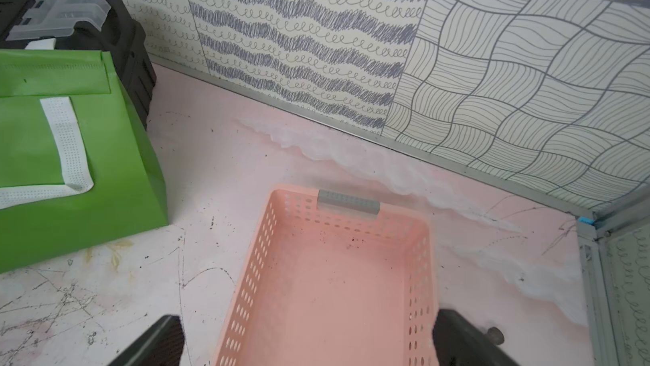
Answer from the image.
Query: left/right distance from the fingertips to the green delivery bag @ [43, 175]
(Unit: cm)
Result: left: 28.0 centimetres
Query: Along the gripper's pointing direction, how far is the fingertip plane from the green delivery bag @ [43, 175] in cm?
Result: 18.8 centimetres
